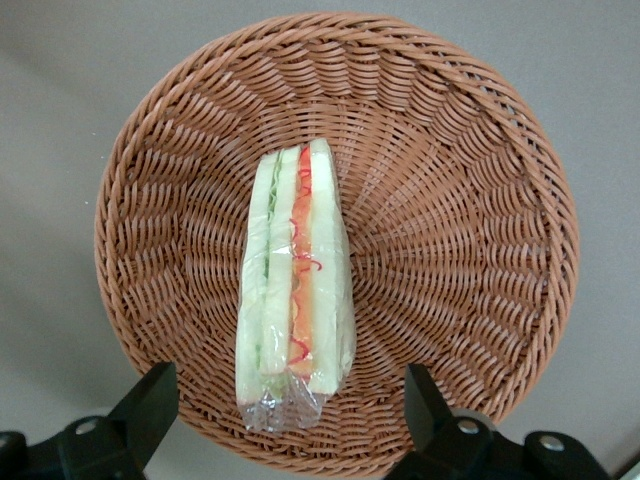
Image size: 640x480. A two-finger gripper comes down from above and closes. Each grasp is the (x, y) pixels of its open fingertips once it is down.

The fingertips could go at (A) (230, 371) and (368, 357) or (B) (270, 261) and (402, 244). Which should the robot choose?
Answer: A

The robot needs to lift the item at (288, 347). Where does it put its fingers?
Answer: [[218, 328], [368, 307]]

